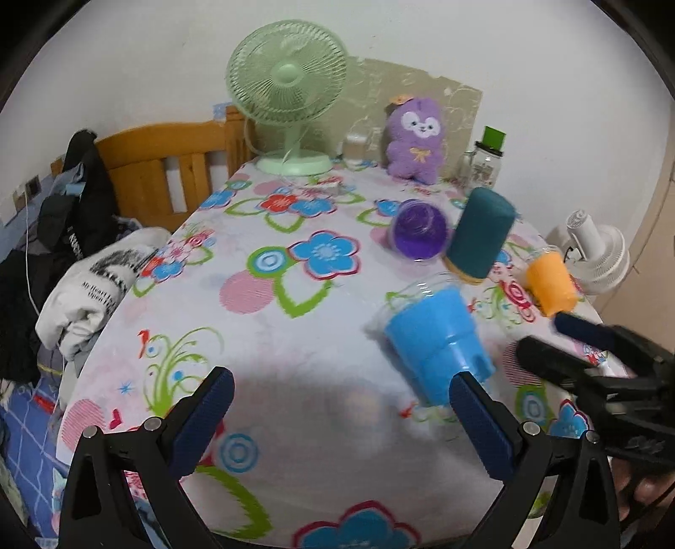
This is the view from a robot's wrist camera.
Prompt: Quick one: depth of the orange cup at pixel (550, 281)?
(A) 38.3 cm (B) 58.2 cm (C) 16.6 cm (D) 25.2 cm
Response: D

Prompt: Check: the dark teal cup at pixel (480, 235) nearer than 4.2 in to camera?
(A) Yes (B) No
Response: B

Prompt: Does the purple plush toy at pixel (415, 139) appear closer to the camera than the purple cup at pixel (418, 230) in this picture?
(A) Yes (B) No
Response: B

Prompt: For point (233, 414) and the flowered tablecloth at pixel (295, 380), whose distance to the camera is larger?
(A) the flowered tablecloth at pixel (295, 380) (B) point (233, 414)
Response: A

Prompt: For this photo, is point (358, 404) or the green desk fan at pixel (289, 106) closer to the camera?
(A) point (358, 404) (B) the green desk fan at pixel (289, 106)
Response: A

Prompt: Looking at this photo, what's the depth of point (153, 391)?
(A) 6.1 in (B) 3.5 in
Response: A

